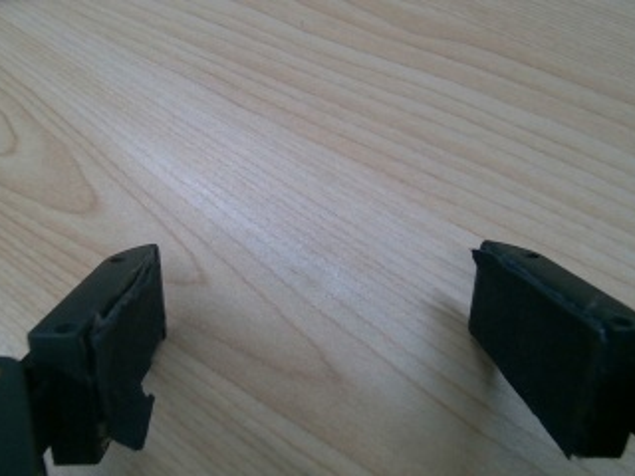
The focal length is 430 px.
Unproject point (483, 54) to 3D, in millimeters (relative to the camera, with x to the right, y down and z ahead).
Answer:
(59, -66, 159)

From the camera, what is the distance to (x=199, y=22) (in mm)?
159

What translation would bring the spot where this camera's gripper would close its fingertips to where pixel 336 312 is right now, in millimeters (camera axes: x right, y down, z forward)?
(5, 10, -3)

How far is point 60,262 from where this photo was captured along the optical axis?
0.361 feet

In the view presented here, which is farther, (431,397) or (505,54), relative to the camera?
(505,54)

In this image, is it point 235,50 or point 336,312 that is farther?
point 235,50

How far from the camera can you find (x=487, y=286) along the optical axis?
8.9 cm

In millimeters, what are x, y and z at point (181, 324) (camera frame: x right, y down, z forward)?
(-34, 22, 105)

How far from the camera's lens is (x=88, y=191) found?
4.77 inches

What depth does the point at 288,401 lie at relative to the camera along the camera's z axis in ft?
0.324

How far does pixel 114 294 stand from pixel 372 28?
0.140 meters

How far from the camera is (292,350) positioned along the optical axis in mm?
104

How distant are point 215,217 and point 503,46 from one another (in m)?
0.123

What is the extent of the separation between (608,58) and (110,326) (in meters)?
0.184

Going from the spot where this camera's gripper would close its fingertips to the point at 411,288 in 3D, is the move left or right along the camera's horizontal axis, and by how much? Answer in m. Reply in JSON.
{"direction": "right", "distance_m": 0.025}

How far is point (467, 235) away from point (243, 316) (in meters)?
0.065

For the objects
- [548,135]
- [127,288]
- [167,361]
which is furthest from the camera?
[548,135]

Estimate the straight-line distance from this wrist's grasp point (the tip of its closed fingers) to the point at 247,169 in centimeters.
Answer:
3.9

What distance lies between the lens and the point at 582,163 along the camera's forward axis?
0.138 metres

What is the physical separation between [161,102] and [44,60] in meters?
0.050

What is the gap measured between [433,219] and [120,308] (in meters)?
0.088

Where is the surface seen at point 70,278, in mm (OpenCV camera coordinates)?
(-65, 11, 108)

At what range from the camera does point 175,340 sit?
0.103 m

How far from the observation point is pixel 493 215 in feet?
0.416

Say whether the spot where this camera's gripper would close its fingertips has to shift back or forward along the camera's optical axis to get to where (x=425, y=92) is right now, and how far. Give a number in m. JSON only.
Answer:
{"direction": "forward", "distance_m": 0.036}

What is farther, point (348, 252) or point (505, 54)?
point (505, 54)

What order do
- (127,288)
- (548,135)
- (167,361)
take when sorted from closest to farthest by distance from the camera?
(127,288) < (167,361) < (548,135)
